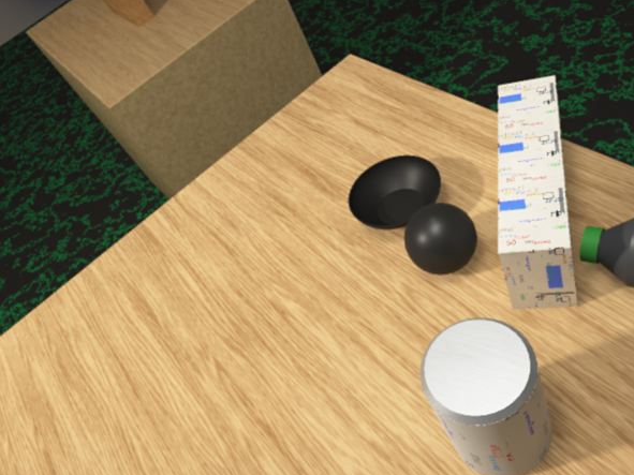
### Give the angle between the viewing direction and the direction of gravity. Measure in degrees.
46

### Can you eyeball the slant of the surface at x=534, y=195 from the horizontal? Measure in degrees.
0

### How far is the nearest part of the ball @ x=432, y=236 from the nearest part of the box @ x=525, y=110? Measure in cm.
2.7

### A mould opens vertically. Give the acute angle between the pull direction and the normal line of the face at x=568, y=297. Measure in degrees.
90

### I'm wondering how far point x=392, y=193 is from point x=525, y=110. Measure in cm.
16.7

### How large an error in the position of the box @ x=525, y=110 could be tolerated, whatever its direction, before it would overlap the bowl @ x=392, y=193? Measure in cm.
6.3

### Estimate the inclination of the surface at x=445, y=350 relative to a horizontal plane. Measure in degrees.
0

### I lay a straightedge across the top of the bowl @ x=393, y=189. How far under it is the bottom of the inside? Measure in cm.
2.7

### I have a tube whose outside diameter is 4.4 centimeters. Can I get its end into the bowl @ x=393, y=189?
Yes

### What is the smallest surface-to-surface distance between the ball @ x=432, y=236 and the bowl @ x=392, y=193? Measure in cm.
0.6

